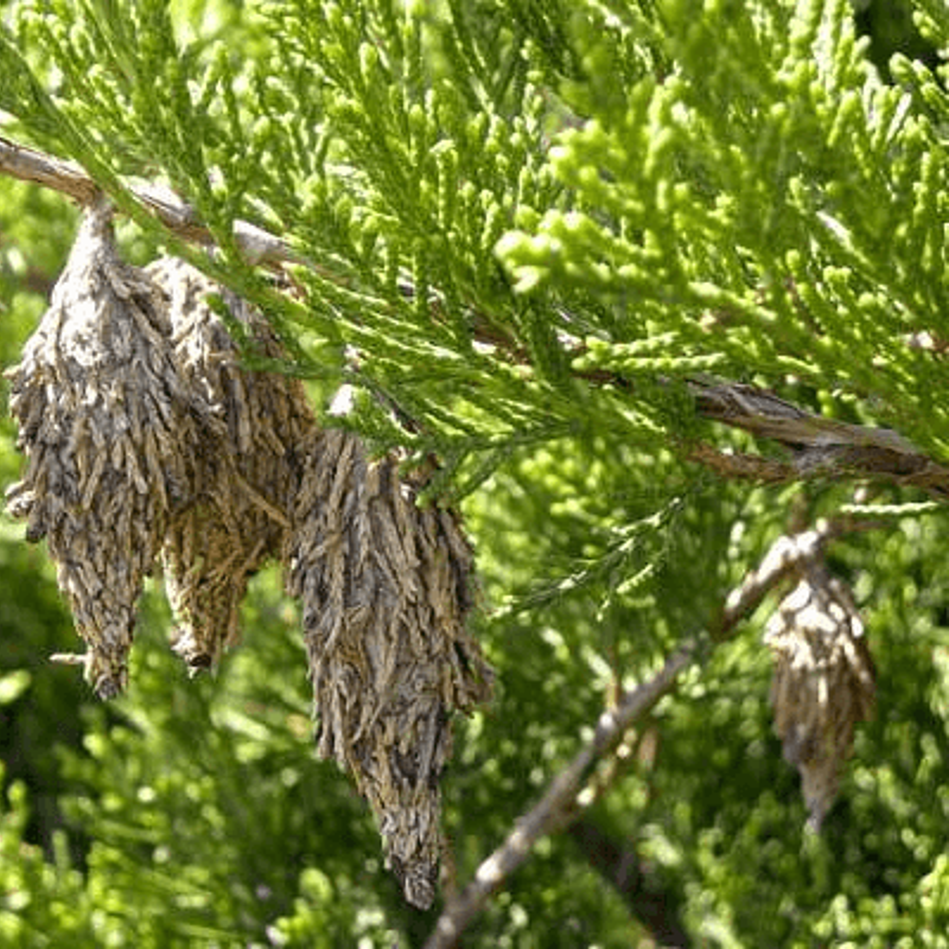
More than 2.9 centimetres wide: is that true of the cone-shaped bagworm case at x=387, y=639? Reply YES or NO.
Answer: NO
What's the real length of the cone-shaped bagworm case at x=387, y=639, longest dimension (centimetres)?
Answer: 4.4 centimetres
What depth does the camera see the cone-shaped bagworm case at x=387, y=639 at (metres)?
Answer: 0.240 metres
